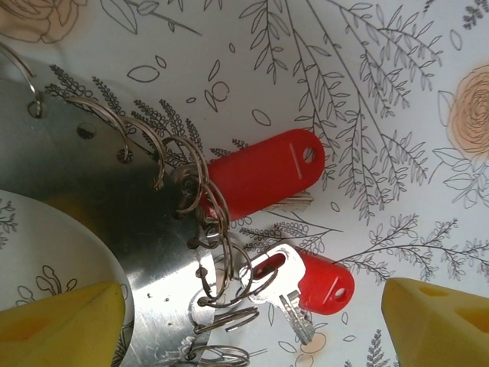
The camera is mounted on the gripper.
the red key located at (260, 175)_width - 2.2 cm
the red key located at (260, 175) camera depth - 10.2 cm
